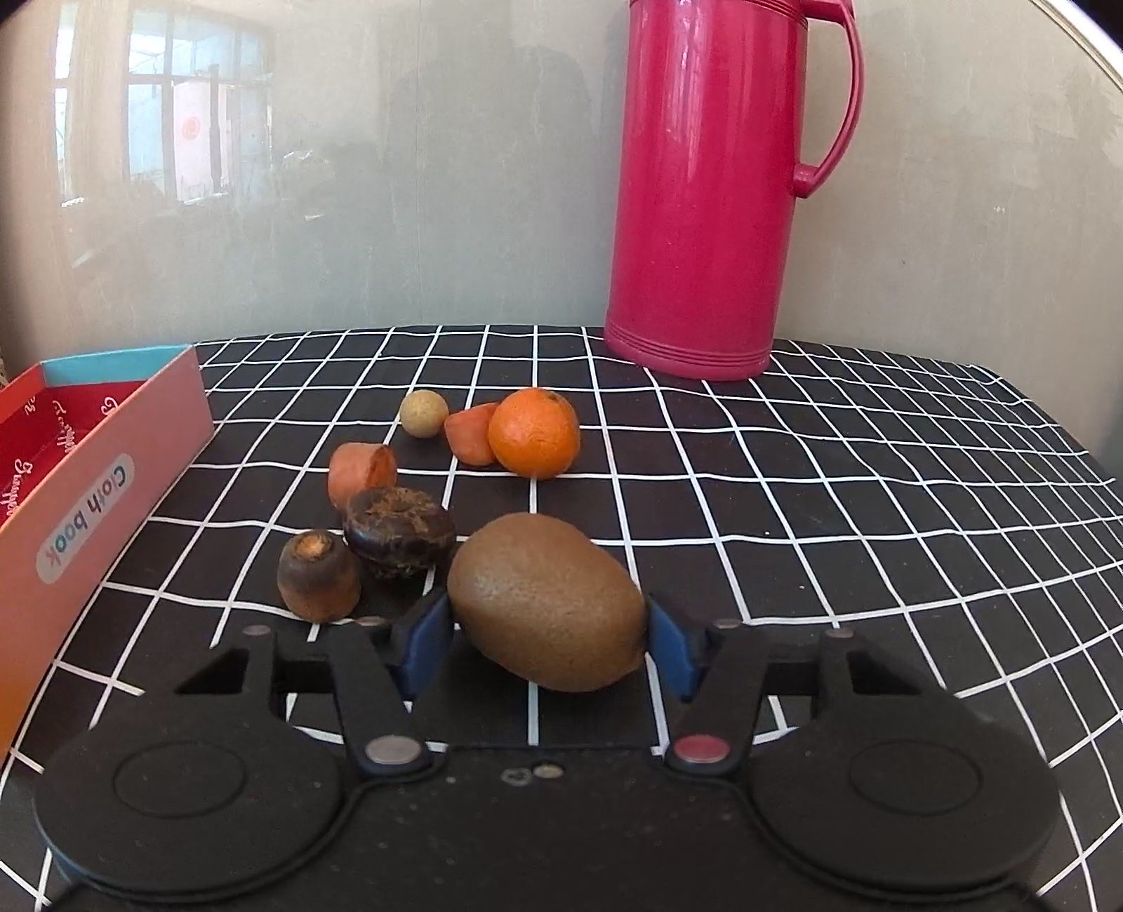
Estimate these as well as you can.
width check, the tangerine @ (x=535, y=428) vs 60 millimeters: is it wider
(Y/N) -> N
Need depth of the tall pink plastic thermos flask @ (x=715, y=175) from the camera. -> Around 28.7 centimeters.
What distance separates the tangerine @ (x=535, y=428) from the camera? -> It's about 23.0 centimeters away.
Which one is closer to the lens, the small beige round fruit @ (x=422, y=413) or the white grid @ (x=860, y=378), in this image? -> The small beige round fruit is closest.
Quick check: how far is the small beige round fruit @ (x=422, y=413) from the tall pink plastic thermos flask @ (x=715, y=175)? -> Roughly 23.9 centimeters.
